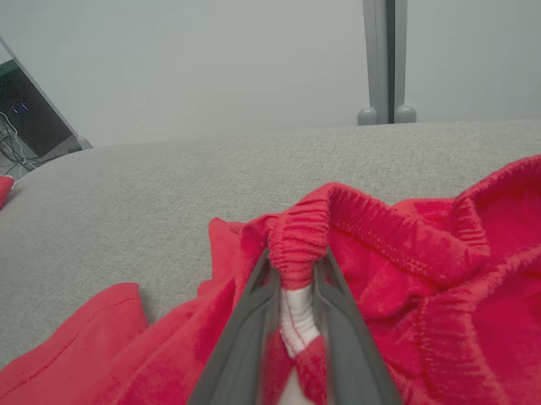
Report the depth value at the waistband at (299,247). Measure in centimetres.
8.6 centimetres

Need to know how much deeper the spot at (295,59) is than the spot at (59,291). Measure in centimetres.
37.1 centimetres

The spot at (315,17) vs the spot at (237,78), which is nearer the lens?
the spot at (315,17)

